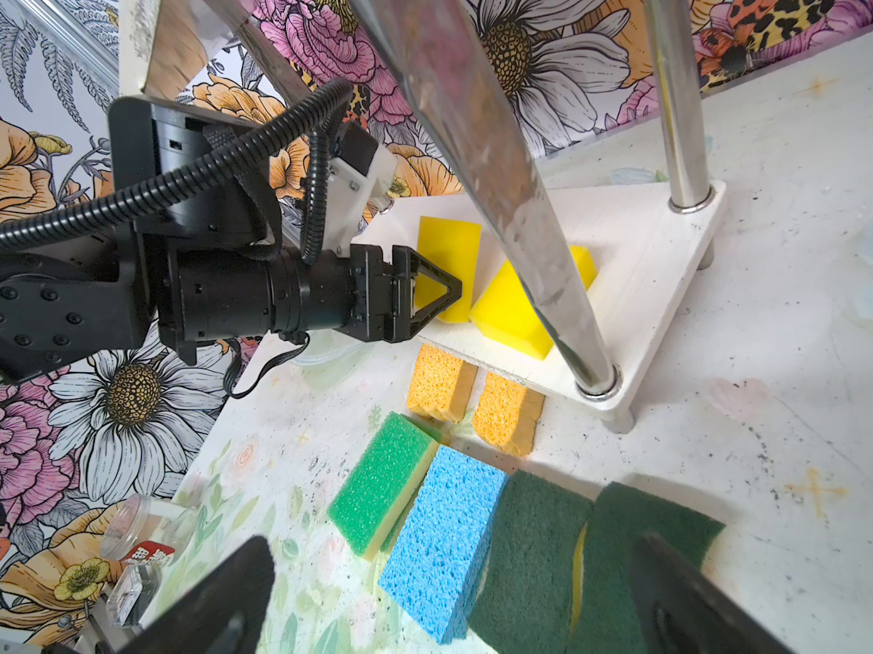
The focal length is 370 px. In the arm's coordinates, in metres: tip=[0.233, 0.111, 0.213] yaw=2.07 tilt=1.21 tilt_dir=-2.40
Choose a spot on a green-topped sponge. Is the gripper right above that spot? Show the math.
Green-topped sponge: pixel (631, 514)
Spot straight below the gripper: (618, 613)
Gap right in the image ≈ 0.022 m
Gap up in the image ≈ 0.049 m
Image right, in the arm's axes = (cos(yaw), sin(yaw)) = (cos(2.07), sin(2.07)) = (-0.479, 0.878)
Image up, in the arm's axes = (-sin(yaw), cos(yaw)) = (-0.878, -0.479)
Move = gap right × image right + gap up × image up = 0.022 × (-0.479, 0.878) + 0.049 × (-0.878, -0.479) = (-0.054, -0.004) m
Goal = tip + move = (0.233, 0.111) + (-0.054, -0.004) = (0.179, 0.107) m
Length of the move = √((-0.054)² + (-0.004)²) = 0.054 m
Lined up (within 0.02 m)? 0.054 ≥ 0.02, so no
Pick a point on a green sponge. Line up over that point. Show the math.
Green sponge: pixel (521, 614)
Spot straight below the gripper: (618, 613)
Gap right in the image ≈ -0.062 m
Gap up in the image ≈ 0.003 m
Image right, in the arm's axes = (cos(yaw), sin(yaw)) = (cos(2.07), sin(2.07)) = (-0.479, 0.878)
Image up, in the arm's axes = (-sin(yaw), cos(yaw)) = (-0.878, -0.479)
Move = gap right × image right + gap up × image up = -0.062 × (-0.479, 0.878) + 0.003 × (-0.878, -0.479) = (0.027, -0.056) m
Goal = tip + move = (0.233, 0.111) + (0.027, -0.056) = (0.260, 0.055) m
Length of the move = √(0.027² + (-0.056)²) = 0.062 m
Lined up before moving (within 0.02 m)? 0.062 ≥ 0.02, so no
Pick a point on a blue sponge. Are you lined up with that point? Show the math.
Blue sponge: pixel (430, 575)
Spot straight below the gripper: (618, 613)
Gap right in the image ≈ -0.133 m
Gap up in the image ≈ 0.030 m
Image right, in the arm's axes = (cos(yaw), sin(yaw)) = (cos(2.07), sin(2.07)) = (-0.479, 0.878)
Image up, in the arm's axes = (-sin(yaw), cos(yaw)) = (-0.878, -0.479)
Move = gap right × image right + gap up × image up = -0.133 × (-0.479, 0.878) + 0.030 × (-0.878, -0.479) = (0.037, -0.131) m
Goal = tip + move = (0.233, 0.111) + (0.037, -0.131) = (0.270, -0.020) m
Length of the move = √(0.037² + (-0.131)²) = 0.136 m
Lined up (within 0.02 m)? 0.136 ≥ 0.02, so no
